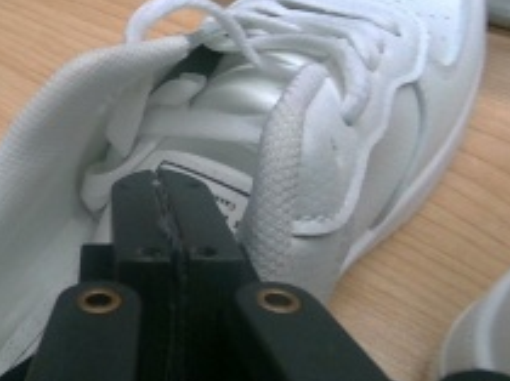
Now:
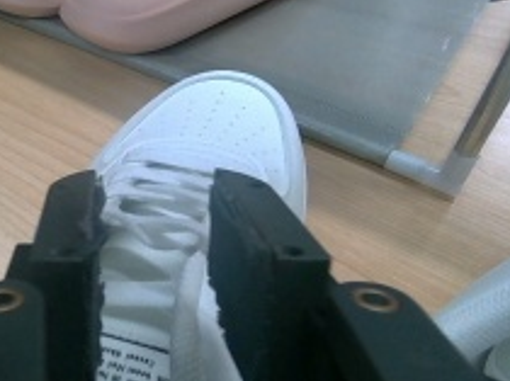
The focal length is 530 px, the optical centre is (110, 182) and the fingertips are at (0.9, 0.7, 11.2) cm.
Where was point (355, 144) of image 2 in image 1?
[495, 9]
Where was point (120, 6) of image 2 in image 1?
out of view
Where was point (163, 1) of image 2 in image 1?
out of view
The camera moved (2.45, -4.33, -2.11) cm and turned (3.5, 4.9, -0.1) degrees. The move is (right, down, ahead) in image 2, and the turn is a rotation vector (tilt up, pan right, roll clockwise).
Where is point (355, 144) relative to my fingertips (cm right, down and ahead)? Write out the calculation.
In image 1: (495, 9)
Lens distortion: small
Without the rotation = (495, 9) rotated by (-3.5, -4.9, 0.1) degrees = (424, 53)
Parallax in y = 53 - 144 = -91 px
Pixels from centre = 53 - 182 = -129 px
Depth = (focal length · move down - pixels from centre · move ahead) / parallax = (530 · (-4.33) - (-129) · (-2.11)) / (-91) = (-2294.9 - 272.19) / (-91) = -2567.09 / (-91) = 28.2 cm
Right of the camera = (x - centre x) · depth / focal length = (355 - 110) · 28.2 / 530 = 13.0 cm
Down from the camera = (y - centre y) · depth / focal length = (144 - 182) · 28.2 / 530 = -2.0 cm
Offset = (right, down, depth) - fingertips = (13.0, -2.0, 28.2) - (0.9, 0.7, 11.2) = (12.1, -2.7, 17.0) cm
Between the fingers? no
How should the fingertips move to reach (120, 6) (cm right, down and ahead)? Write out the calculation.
In image 1: out of view, so can't triangulate
Estimated depth ≈ 34.3 cm
Right of the camera = (x - centre x) · depth / focal length = (120 - 110) · 34.3 / 530 = 0.6 cm
Down from the camera = (y - centre y) · depth / focal length = (6 - 182) · 34.3 / 530 = -11.4 cm
Offset = (right, down, depth) - fingertips = (0.6, -11.4, 34.3) - (0.9, 0.7, 11.2) = (-0.3, -12.1, 23.1) cm
Between the fingers? no
